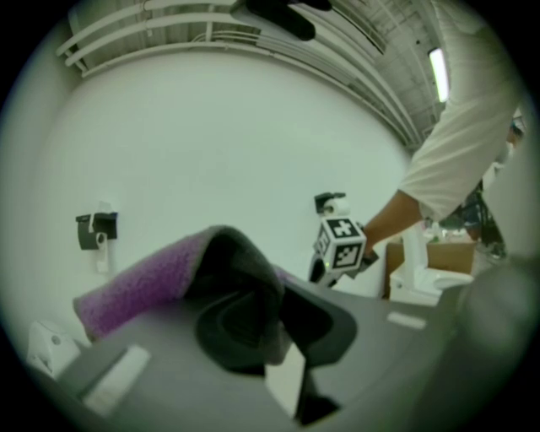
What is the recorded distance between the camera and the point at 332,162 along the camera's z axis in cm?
75.4

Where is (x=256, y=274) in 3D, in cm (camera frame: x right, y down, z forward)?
(-0.9, 4.0, 8.3)

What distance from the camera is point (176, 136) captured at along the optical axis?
0.443 meters

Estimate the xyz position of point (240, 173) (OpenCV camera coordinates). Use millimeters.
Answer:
(-130, -191, 533)

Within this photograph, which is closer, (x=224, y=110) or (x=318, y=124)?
(x=224, y=110)

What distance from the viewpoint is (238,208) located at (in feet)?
1.697

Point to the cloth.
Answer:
(136, 287)

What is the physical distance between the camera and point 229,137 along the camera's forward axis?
53.1 centimetres

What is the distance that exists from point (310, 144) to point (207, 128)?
1.896ft

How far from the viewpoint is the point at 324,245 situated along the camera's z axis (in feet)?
0.748

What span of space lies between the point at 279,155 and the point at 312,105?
65.4cm

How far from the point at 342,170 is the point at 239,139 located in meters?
0.691

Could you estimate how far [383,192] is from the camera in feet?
3.320

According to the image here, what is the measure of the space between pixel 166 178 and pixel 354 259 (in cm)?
66.0

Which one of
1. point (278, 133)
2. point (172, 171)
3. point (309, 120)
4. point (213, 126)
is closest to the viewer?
point (172, 171)

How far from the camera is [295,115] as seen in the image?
0.696 meters

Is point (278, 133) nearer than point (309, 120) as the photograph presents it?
Yes

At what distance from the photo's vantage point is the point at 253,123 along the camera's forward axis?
0.582m
